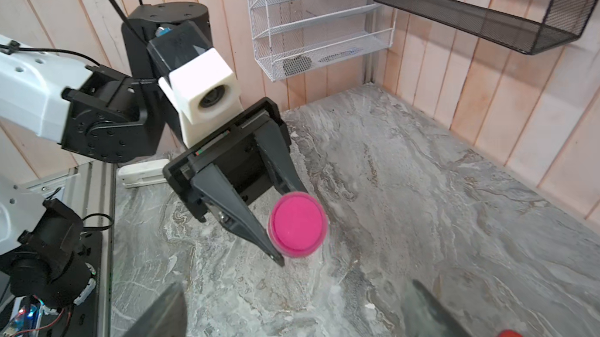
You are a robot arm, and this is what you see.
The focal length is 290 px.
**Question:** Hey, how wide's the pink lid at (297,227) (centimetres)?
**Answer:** 3.2

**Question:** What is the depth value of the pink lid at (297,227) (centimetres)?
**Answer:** 16.3

